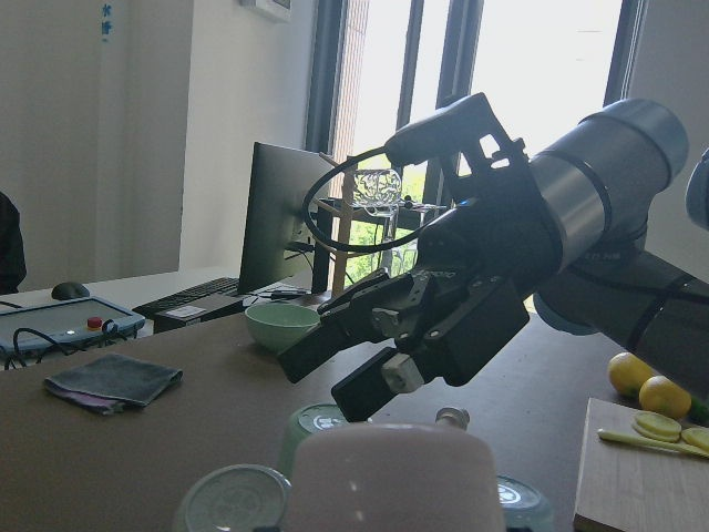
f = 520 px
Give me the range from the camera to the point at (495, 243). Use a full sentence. The distance from the camera to the point at (495, 243) is 31.4cm.
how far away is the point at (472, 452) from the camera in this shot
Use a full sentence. The distance from the camera to the point at (472, 452) is 12.0cm.
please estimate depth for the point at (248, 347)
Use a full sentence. The picture puts the point at (248, 347) at a depth of 87.2cm.
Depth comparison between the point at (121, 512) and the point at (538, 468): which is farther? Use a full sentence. Seen from the camera, of the point at (121, 512) and the point at (538, 468) the further one is the point at (538, 468).
